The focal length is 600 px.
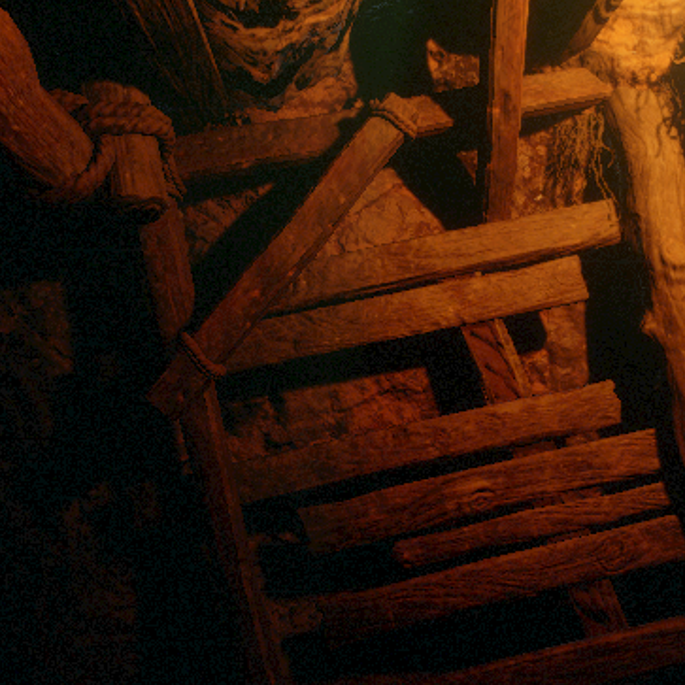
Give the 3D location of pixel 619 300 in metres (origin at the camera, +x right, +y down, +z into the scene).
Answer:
(1.72, -0.26, 3.64)

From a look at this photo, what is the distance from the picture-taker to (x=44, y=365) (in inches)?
135

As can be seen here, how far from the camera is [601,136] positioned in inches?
132

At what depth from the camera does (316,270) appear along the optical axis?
10.7ft

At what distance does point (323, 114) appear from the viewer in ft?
10.4

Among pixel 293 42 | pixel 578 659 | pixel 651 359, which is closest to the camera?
pixel 293 42

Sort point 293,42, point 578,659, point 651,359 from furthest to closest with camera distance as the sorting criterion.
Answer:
point 651,359, point 578,659, point 293,42

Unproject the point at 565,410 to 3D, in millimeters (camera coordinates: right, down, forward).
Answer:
(1215, 371, 3209)

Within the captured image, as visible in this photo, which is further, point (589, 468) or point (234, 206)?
point (234, 206)

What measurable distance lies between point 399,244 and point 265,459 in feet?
4.44

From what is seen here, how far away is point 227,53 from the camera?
2.71m

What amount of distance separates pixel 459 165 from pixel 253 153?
1270 millimetres

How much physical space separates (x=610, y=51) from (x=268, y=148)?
71.9 inches

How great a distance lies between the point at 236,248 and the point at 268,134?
698mm

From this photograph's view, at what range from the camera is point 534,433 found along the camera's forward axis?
3200 mm

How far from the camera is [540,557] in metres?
3.16

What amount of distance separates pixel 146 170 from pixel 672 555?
10.9ft

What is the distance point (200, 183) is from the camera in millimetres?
3254

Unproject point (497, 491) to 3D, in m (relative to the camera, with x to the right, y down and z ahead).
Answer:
(0.84, 0.80, 3.19)

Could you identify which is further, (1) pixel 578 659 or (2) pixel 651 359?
(2) pixel 651 359

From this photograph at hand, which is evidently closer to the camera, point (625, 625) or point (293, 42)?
point (293, 42)

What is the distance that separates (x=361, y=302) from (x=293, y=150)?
0.86 meters

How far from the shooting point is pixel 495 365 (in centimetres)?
332
